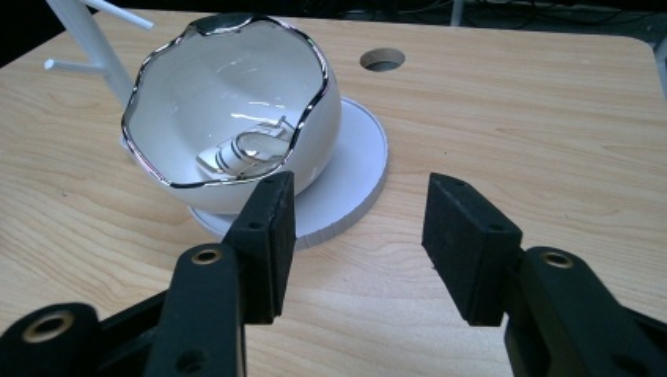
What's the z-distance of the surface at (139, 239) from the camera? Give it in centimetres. 26 centimetres.
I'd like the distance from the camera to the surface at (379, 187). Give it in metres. Estimated at 0.25 metres.
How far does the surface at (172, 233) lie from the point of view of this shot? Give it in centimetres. It's roughly 26 centimetres from the lens.
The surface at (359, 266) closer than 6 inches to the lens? No
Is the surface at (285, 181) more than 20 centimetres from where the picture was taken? No
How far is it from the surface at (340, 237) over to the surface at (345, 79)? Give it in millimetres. Roughly 195 millimetres in a straight line.
